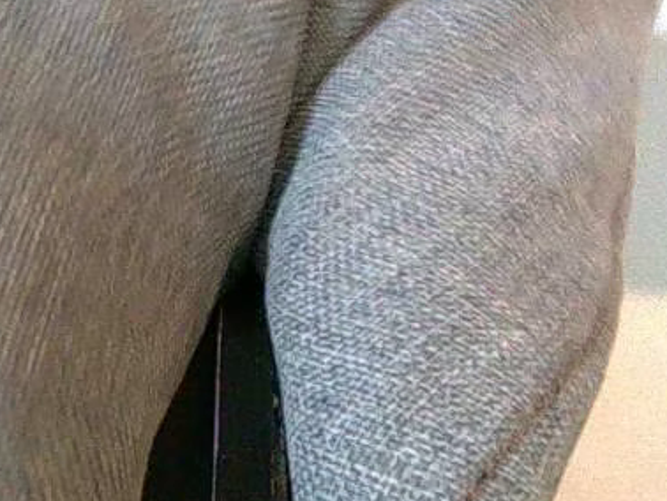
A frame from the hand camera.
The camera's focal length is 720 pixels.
1. The spot at pixel [404, 48] farther than the spot at pixel [473, 422] by? Roughly is fine.
22 millimetres
2. Along the viewing direction, how far away is the spot at pixel [254, 76]? Roughly is fine.
81 millimetres
3. Could you estimate how far the spot at pixel [535, 140] is from the camera? Roughly is fine.
82 millimetres
4. Looking at this photo, what's the depth of the spot at pixel [203, 239]? Roughly is fine.
77 millimetres
5. So how far away from us is the spot at pixel [120, 480] in this picture? Roughly is fine.
64 millimetres
